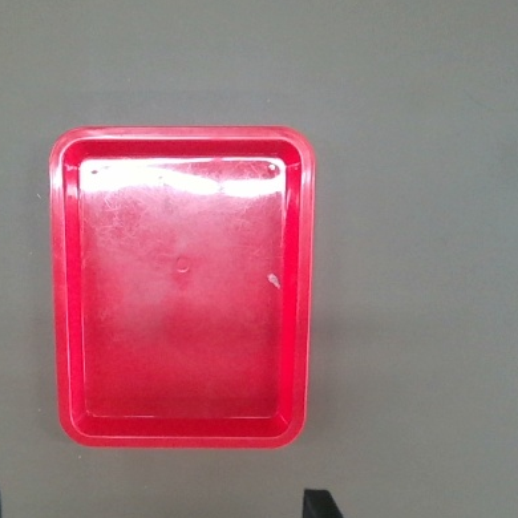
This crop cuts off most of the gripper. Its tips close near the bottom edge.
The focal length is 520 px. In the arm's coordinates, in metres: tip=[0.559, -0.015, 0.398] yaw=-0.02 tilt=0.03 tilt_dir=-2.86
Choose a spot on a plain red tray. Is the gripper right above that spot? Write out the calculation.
Plain red tray: at (182, 225)
Where the gripper would land: (187, 321)
Gap right in the image ≈ -0.004 m
Gap up in the image ≈ 0.104 m
Image right, in the arm's axes = (cos(yaw), sin(yaw)) = (cos(-0.02), sin(-0.02)) = (1.000, -0.020)
Image up, in the arm's axes = (-sin(yaw), cos(yaw)) = (0.020, 1.000)
Move = gap right × image right + gap up × image up = -0.004 × (1.000, -0.020) + 0.104 × (0.020, 1.000) = (-0.002, 0.104) m
New position = tip + move = (0.559, -0.015) + (-0.002, 0.104) = (0.557, 0.089) m
Length of the move = √((-0.002)² + 0.104²) = 0.104 m
Lined up (within 0.02 m)? 0.104 ≥ 0.02, so no
